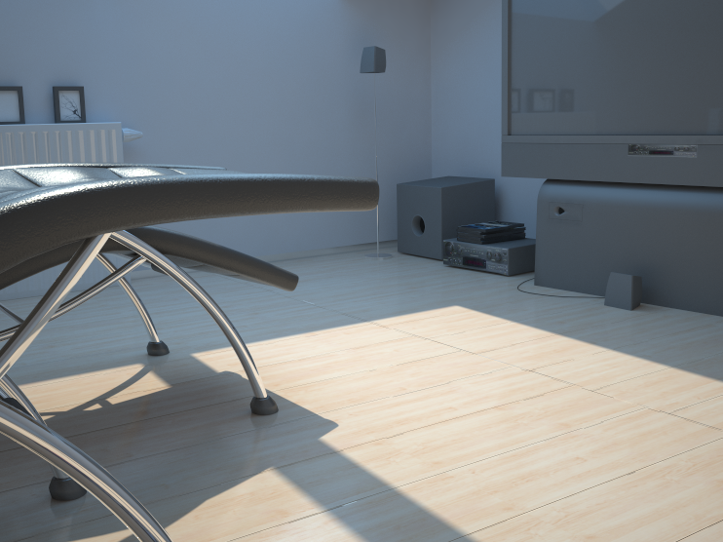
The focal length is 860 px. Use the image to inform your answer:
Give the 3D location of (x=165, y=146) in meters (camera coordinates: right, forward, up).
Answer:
(-1.01, 4.41, 0.64)

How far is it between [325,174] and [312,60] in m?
0.65

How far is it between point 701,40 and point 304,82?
223 centimetres

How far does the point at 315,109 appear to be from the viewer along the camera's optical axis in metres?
4.90

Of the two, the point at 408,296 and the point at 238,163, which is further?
the point at 238,163

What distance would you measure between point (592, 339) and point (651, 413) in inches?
30.4

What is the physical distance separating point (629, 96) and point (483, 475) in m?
2.21

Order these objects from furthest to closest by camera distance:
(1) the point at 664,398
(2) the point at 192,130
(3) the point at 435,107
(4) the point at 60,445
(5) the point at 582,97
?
(3) the point at 435,107 → (2) the point at 192,130 → (5) the point at 582,97 → (1) the point at 664,398 → (4) the point at 60,445

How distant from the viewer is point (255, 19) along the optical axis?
462 cm

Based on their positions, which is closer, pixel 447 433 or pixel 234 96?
pixel 447 433

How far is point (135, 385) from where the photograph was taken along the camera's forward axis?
8.63 ft

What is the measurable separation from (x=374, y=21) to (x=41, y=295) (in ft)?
8.07

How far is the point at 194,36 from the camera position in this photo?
443 cm

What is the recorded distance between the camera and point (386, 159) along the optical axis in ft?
17.2

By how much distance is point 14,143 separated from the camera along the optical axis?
3872 mm

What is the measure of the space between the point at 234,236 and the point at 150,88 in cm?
91

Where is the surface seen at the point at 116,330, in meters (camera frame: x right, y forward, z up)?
(-0.95, 3.33, -0.23)

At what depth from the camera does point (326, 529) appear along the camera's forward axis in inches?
66.6

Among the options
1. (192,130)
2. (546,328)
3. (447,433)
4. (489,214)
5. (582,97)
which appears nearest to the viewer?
(447,433)

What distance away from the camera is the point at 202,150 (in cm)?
453

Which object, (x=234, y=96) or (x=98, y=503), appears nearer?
(x=98, y=503)

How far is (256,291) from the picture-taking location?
158 inches

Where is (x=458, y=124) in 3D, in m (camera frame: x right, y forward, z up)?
(0.58, 5.20, 0.89)
